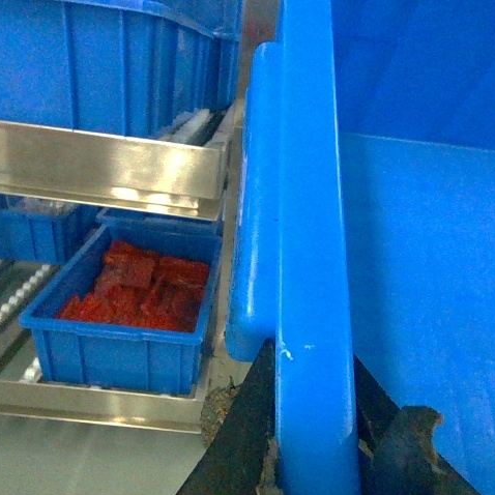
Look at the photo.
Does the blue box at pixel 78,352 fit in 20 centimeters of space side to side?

no

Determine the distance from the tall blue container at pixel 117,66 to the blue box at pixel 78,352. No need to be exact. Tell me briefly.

Best guess: 55 centimeters.

